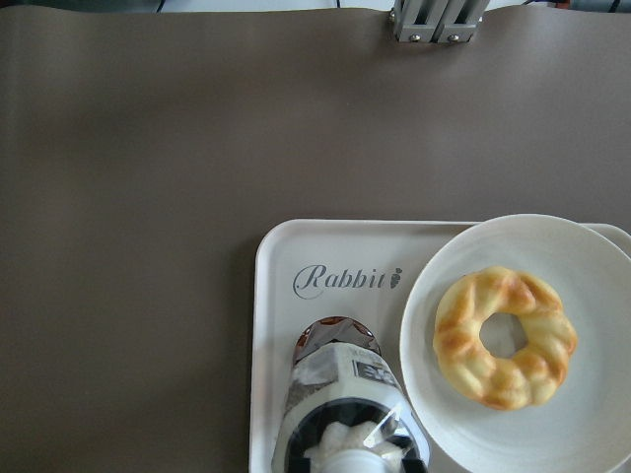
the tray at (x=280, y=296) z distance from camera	0.367 m
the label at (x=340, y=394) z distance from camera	0.191 m
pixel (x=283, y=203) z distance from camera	0.378 m
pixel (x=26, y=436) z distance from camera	0.354 m
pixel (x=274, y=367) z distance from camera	0.360 m
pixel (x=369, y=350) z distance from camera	0.261 m
